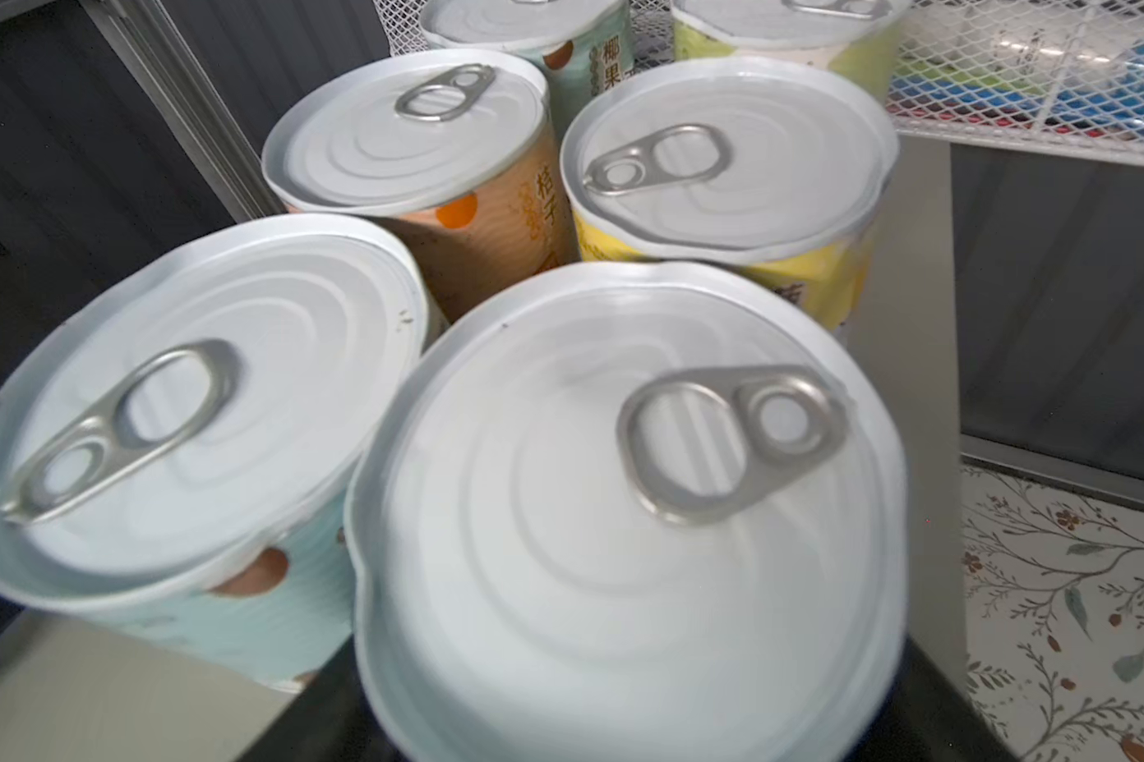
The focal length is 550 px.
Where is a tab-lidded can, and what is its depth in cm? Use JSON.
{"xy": [729, 162], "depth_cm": 12.4}
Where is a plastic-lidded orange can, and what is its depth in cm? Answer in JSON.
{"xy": [422, 145], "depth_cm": 14.2}
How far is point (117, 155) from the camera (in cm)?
57.4
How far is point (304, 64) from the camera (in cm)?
53.5
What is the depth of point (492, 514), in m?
0.07
